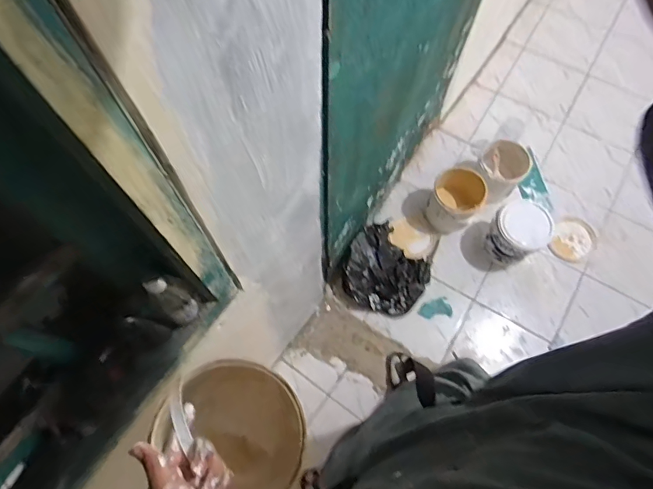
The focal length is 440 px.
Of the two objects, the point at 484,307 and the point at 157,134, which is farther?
the point at 484,307

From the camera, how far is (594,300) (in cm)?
163.3

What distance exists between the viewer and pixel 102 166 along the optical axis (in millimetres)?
362

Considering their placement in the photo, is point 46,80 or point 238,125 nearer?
point 46,80

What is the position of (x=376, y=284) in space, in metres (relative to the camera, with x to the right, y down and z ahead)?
(0.179, 0.145, 1.592)

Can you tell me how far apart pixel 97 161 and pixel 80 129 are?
0.115ft

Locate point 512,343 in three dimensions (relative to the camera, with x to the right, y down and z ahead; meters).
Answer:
(0.659, 0.353, 1.577)

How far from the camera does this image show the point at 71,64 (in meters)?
0.288

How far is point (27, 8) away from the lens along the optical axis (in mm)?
247

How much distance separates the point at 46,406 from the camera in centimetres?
64.1

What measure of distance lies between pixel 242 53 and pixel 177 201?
0.556 feet

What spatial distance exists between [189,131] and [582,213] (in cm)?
173.5

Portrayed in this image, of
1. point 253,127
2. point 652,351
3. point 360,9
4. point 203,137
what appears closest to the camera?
point 652,351

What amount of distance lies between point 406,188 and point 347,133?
100.5cm

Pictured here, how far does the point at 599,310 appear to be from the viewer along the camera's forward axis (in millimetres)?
1613

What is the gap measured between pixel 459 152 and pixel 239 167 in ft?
4.938

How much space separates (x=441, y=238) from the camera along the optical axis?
1691 millimetres

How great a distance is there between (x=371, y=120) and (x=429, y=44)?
0.820ft

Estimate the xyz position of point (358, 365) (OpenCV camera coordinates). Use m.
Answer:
(0.109, 0.415, 1.524)

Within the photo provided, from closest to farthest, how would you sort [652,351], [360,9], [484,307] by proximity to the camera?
[652,351]
[360,9]
[484,307]

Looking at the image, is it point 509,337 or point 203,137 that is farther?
point 509,337

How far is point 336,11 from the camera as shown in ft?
1.853

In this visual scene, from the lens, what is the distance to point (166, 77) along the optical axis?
0.358 metres
